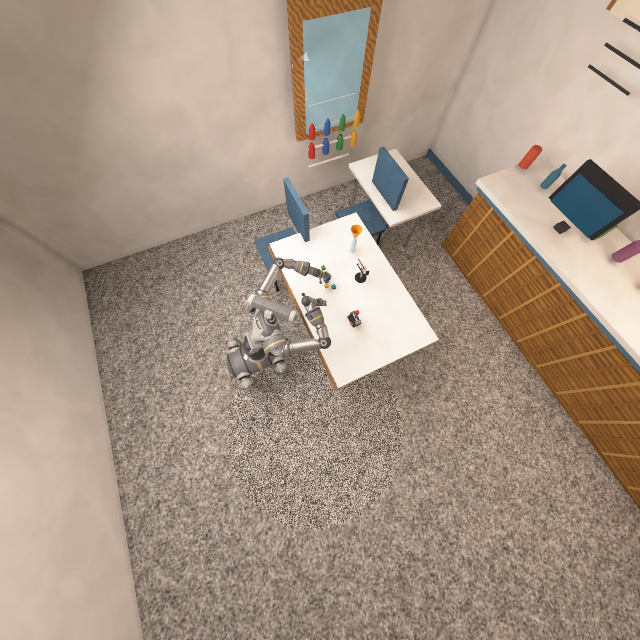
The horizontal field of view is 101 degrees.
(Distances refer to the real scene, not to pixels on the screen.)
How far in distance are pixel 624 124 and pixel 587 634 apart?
4.180 meters

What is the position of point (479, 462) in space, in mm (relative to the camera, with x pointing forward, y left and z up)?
(2588, -1569, -1402)

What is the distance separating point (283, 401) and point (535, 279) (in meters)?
2.750

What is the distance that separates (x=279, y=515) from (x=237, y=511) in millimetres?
387

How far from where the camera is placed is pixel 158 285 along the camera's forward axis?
3.231m

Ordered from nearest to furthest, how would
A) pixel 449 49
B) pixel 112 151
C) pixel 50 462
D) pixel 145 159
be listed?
pixel 50 462
pixel 112 151
pixel 145 159
pixel 449 49

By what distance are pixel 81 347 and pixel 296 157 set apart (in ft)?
10.476

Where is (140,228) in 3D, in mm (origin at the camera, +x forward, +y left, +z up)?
(3130, 2136, 1089)

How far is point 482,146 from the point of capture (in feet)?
10.828

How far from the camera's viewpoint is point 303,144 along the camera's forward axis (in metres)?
3.099

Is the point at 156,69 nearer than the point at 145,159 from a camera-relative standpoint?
Yes

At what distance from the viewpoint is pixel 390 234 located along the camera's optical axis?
140.70 inches

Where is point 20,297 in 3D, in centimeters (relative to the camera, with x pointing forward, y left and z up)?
(229.2, 260.9, 19.6)

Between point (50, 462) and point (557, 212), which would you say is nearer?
point (50, 462)

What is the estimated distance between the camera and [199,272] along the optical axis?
10.852ft

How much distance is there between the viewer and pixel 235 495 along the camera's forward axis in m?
2.452

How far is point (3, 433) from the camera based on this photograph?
1.747 meters

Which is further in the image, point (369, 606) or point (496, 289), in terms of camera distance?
point (496, 289)

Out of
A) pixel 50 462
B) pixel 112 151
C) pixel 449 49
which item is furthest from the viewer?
pixel 449 49

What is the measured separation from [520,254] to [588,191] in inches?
25.75

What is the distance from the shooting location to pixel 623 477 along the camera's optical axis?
2492mm

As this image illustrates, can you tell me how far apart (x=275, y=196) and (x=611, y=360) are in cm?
390.3

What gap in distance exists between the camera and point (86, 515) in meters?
2.059
